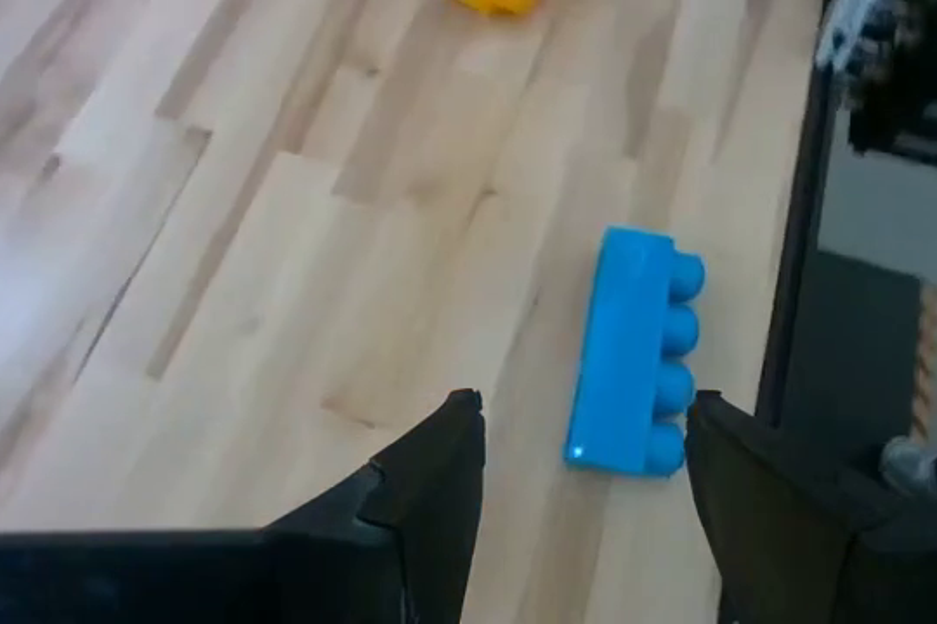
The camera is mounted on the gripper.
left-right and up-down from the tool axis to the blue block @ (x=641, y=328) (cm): right 4.4, down 5.0
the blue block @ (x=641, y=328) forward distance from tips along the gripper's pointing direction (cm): 17.7
